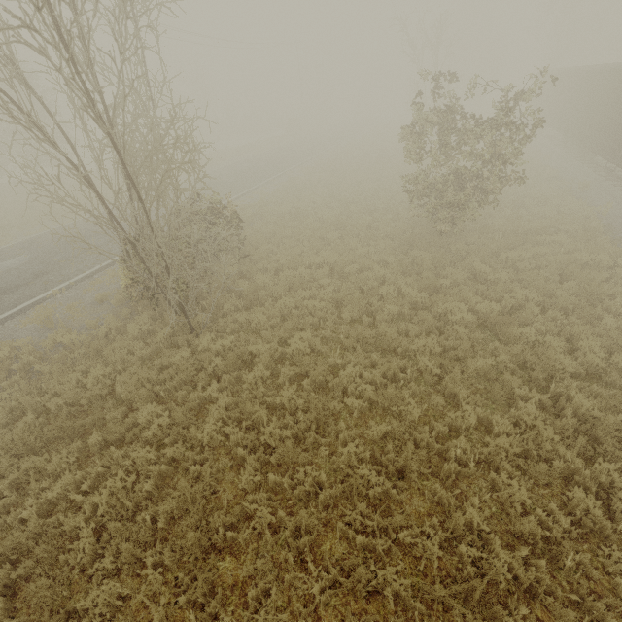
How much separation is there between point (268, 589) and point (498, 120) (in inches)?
516

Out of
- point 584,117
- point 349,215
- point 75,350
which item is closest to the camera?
point 75,350

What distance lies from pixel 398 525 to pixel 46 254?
1717 cm

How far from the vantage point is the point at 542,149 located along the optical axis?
24969 millimetres

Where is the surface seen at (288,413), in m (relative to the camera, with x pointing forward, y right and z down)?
(6.76, -0.50, 2.23)

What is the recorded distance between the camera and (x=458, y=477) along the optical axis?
543cm

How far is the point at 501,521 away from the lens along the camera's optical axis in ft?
15.6

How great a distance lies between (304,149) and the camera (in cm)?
3372

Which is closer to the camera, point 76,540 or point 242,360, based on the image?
point 76,540

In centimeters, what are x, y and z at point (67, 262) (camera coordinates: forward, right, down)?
(1313, -1028, -203)

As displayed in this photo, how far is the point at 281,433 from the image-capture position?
5.87m

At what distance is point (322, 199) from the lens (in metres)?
17.7

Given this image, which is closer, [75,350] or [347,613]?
[347,613]

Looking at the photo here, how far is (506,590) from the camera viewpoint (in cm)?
421

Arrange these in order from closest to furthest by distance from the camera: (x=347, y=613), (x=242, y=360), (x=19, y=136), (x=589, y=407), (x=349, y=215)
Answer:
(x=347, y=613) < (x=589, y=407) < (x=242, y=360) < (x=349, y=215) < (x=19, y=136)

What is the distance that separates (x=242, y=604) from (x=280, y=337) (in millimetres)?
5324

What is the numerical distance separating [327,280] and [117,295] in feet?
23.2

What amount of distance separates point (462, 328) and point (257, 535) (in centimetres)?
631

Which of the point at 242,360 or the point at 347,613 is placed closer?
the point at 347,613

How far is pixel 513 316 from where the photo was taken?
28.1ft

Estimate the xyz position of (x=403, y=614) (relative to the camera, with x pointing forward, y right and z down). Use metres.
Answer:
(4.09, 1.22, 3.99)

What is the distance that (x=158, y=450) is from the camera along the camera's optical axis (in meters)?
6.25
